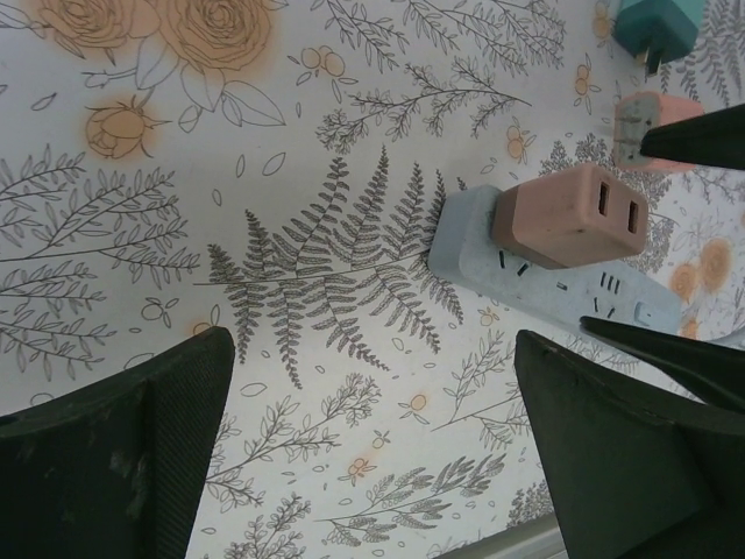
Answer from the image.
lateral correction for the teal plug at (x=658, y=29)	15.6 centimetres right
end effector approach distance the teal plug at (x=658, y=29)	18.6 centimetres
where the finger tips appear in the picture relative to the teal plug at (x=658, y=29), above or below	below
